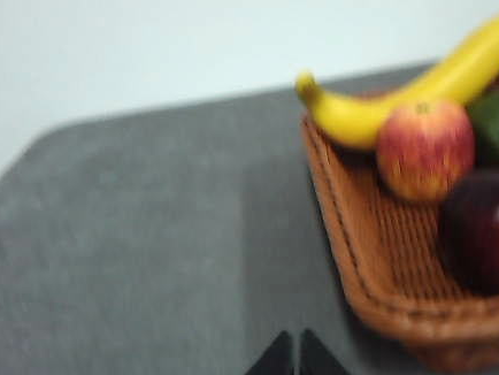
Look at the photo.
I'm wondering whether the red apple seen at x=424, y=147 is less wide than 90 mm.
Yes.
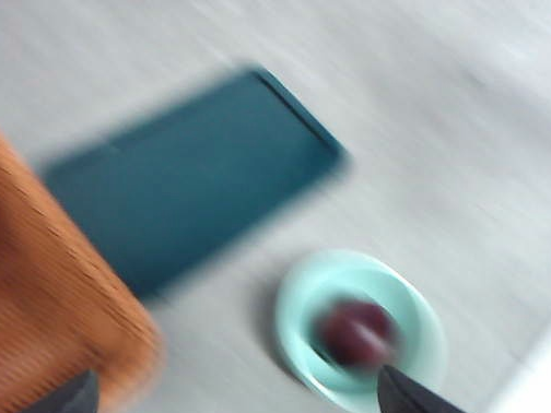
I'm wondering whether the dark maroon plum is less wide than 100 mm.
Yes.
